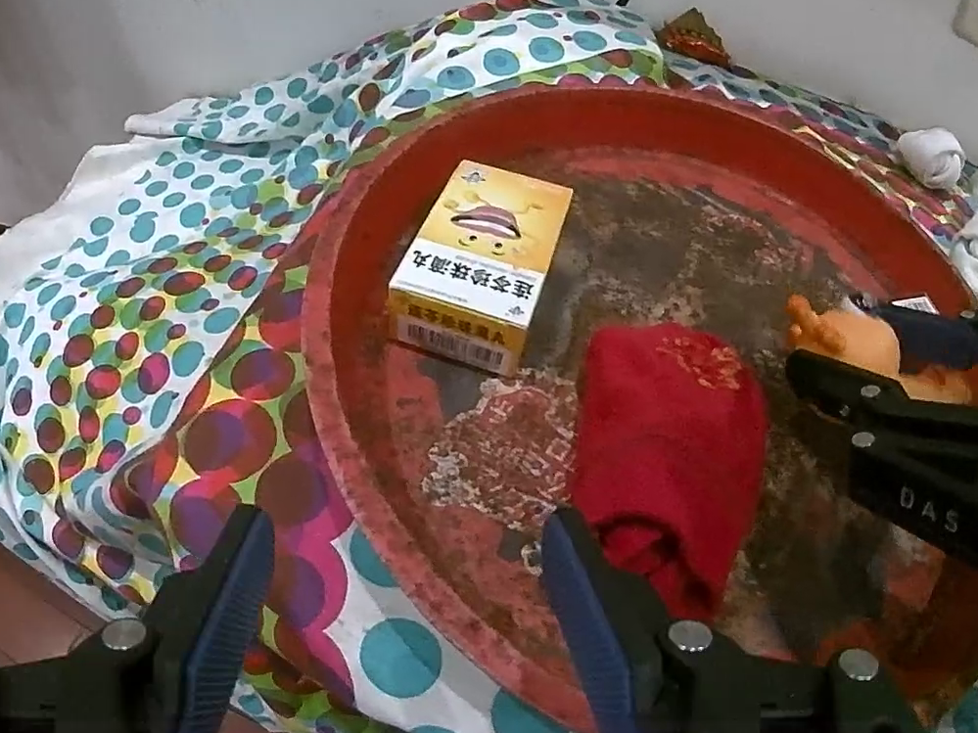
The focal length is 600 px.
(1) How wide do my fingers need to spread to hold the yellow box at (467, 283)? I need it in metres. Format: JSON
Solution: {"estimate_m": 0.050}
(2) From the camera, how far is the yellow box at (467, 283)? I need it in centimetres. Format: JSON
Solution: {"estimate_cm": 20.5}
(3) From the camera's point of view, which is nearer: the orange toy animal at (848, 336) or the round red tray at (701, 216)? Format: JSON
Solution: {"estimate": "orange toy animal"}
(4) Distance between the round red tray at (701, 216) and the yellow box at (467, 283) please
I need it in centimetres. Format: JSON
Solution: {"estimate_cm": 15.6}
